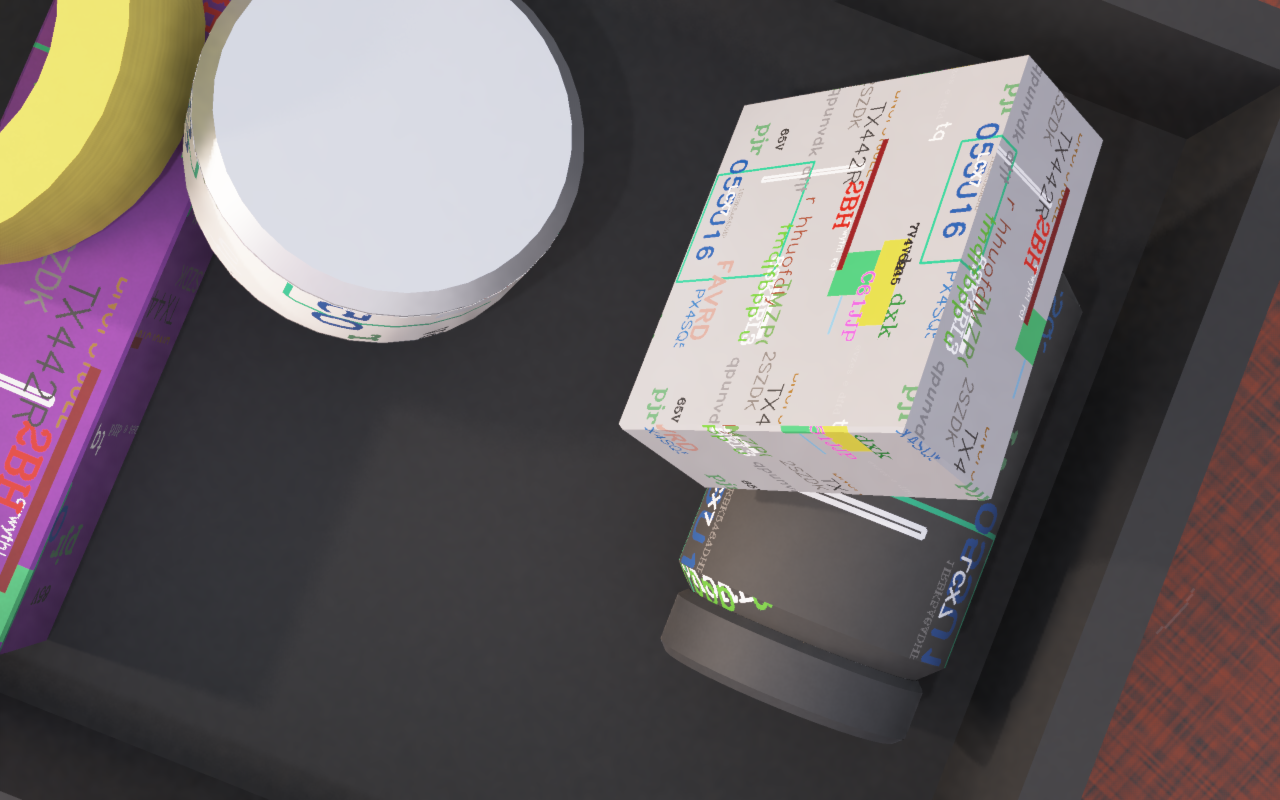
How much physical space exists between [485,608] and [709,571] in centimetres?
7.5

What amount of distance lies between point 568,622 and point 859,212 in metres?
0.145

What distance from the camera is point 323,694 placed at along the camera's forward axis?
1.408 feet

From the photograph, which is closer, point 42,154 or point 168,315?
point 42,154

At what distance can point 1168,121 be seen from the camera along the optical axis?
0.426m

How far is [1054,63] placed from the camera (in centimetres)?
41.6

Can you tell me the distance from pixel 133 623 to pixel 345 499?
61 mm

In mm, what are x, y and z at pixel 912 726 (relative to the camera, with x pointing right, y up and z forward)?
(67, -81, 429)

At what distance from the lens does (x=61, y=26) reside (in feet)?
1.132

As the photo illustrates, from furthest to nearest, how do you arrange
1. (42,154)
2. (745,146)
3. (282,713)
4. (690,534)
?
1. (282,713)
2. (690,534)
3. (745,146)
4. (42,154)

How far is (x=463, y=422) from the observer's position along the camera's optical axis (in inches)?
16.98

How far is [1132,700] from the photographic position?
432mm

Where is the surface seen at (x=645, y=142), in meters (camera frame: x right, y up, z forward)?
(0.001, 0.064, 0.434)

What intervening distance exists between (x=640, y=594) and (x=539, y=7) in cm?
14.9

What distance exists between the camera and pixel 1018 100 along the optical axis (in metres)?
0.322

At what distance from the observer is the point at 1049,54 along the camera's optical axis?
410 mm

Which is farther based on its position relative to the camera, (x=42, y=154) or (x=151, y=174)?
(x=151, y=174)

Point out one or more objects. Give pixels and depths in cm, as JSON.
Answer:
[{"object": "can", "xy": [381, 157], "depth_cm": 36.7}]
